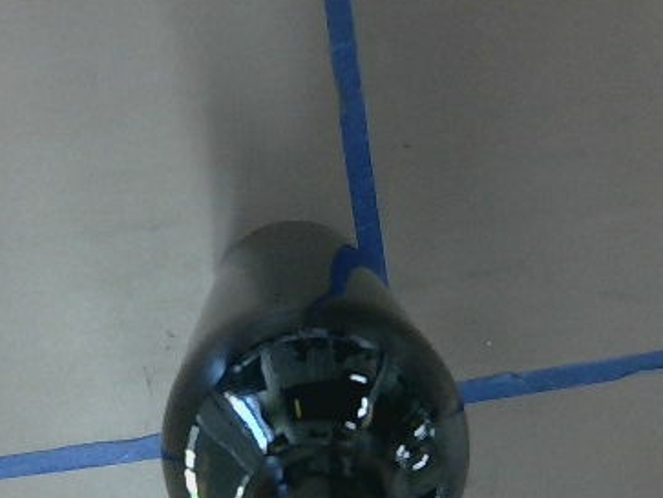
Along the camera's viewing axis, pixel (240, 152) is 33.1 cm out.
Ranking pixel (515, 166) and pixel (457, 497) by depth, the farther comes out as pixel (515, 166).
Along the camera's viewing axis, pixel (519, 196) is 34.4 cm out.
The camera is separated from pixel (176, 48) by 32.2 cm.
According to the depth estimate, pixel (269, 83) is 32.8 cm from the camera.
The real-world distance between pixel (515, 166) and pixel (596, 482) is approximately 14.2 cm.
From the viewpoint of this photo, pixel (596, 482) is 36.9 cm away.
